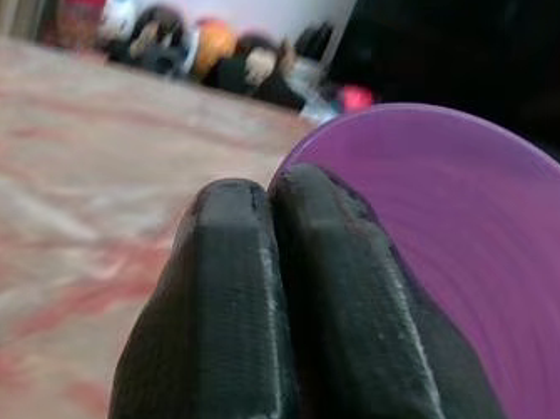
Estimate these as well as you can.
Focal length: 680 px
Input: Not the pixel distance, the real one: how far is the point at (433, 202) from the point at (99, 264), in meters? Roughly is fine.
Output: 0.32 meters
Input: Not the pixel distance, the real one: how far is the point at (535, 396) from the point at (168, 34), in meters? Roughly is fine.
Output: 1.32 meters
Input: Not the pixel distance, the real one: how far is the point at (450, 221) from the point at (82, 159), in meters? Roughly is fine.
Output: 0.45 meters
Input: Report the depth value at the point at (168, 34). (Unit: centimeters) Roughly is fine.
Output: 137 centimeters
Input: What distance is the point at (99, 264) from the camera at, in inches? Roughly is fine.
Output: 17 inches
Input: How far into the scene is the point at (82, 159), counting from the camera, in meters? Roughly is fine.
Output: 0.55 meters
